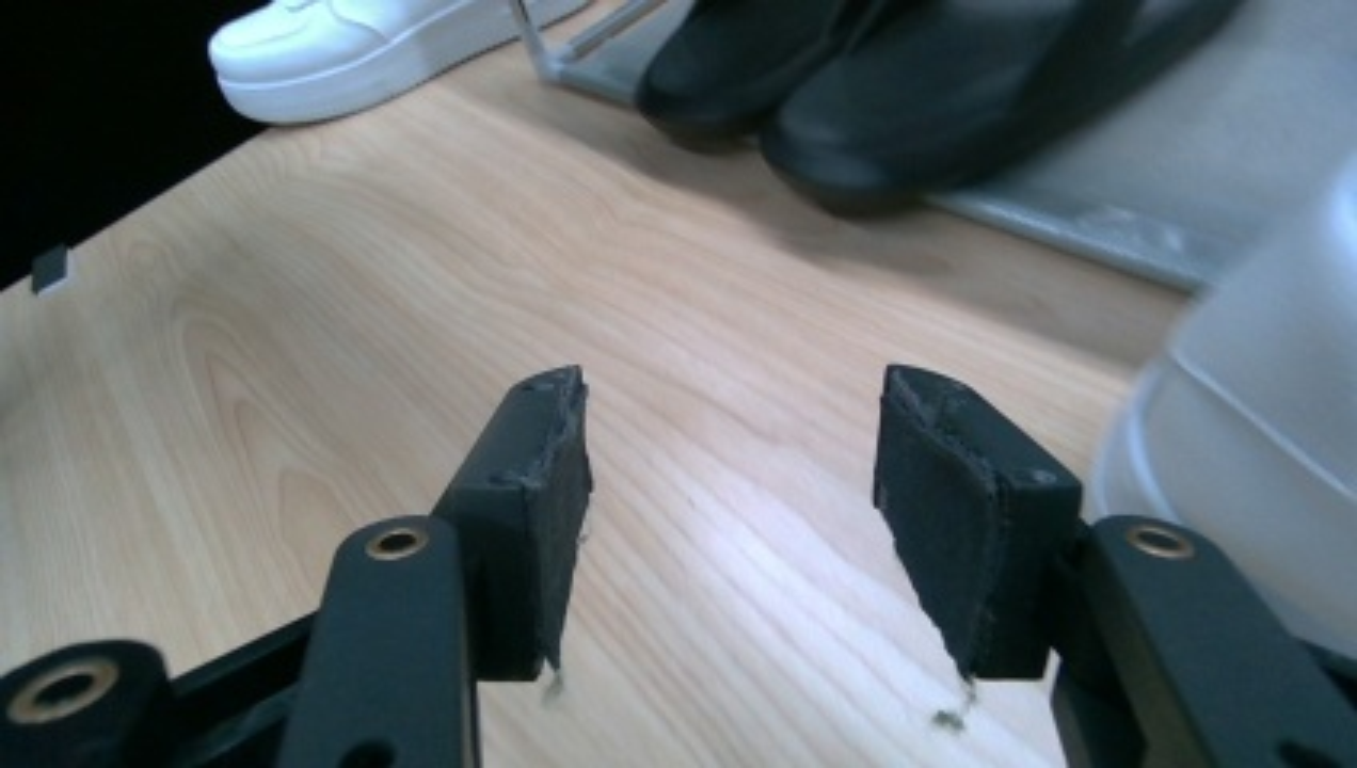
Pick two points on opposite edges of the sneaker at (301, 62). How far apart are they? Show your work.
Actual size ≈ 16.1 cm
Endpoints: (212, 62), (459, 62)
Size in pixels = 459 − 212 = 247 px
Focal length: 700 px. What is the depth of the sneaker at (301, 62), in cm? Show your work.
Distance = focal length × actual size ÷ size in pixels = 700 × 16.1 ÷ 247 = 45.6 cm
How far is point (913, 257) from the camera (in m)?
0.264
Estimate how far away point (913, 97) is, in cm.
26.4
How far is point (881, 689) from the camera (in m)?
0.174
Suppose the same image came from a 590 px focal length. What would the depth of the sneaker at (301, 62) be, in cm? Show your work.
Distance = focal length × actual size ÷ size in pixels = 590 × 16.1 ÷ 247 = 38.5 cm
